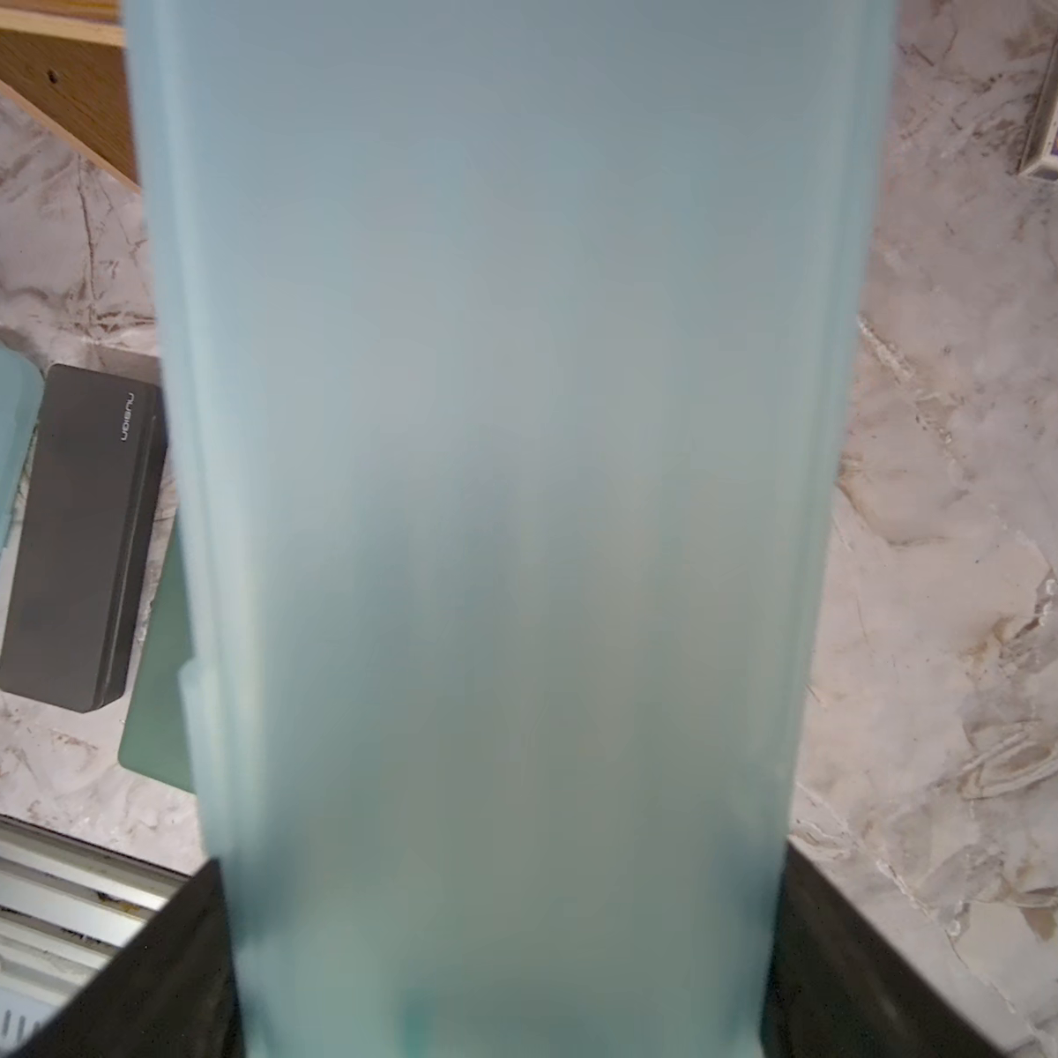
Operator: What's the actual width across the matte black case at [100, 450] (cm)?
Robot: About 8.1 centimetres across.
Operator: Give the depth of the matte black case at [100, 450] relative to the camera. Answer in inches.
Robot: The depth is 14.6 inches.
